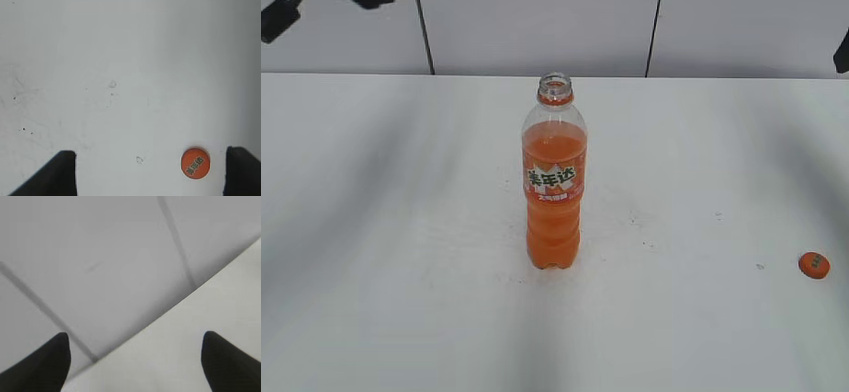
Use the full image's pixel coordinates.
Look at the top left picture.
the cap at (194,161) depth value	32.5cm
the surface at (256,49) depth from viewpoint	30.8cm
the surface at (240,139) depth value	32.3cm
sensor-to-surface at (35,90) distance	36.4cm
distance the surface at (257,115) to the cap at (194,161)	7.8cm
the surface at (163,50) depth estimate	32.8cm
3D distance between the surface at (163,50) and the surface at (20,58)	15.5cm
